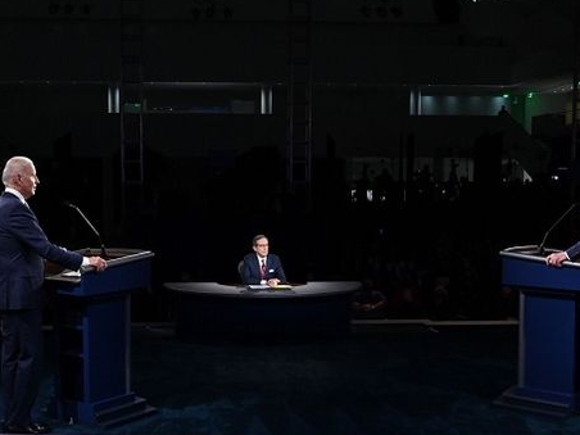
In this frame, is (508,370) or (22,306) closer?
(22,306)

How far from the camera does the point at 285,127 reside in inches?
576

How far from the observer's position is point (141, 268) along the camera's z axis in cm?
488

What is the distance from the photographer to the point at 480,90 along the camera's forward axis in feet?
58.0

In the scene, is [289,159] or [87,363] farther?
[289,159]

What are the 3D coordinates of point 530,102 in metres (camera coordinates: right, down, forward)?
(6.09, -2.92, 18.36)

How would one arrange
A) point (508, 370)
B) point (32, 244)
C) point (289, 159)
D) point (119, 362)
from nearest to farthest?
point (32, 244)
point (119, 362)
point (508, 370)
point (289, 159)

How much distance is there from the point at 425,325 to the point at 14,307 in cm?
502

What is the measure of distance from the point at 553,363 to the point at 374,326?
330 cm

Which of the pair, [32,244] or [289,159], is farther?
[289,159]

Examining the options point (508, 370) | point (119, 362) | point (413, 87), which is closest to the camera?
point (119, 362)

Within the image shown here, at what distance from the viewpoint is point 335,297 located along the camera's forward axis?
24.2 ft

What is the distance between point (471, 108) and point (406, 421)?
47.5ft

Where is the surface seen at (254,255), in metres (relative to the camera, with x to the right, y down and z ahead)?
(-0.35, 0.39, 7.45)

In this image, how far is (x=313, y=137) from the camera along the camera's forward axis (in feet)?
49.7

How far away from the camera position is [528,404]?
4924mm

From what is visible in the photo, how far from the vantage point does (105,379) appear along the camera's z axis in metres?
4.68

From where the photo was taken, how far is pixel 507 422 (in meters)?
4.71

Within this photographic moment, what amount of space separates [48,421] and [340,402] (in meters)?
1.96

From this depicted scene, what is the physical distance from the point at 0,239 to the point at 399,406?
112 inches

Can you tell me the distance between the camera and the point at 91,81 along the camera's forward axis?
14.9 meters

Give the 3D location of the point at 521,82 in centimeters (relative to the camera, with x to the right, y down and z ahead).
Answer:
(498, -290, 1561)

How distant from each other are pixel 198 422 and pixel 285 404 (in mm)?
685
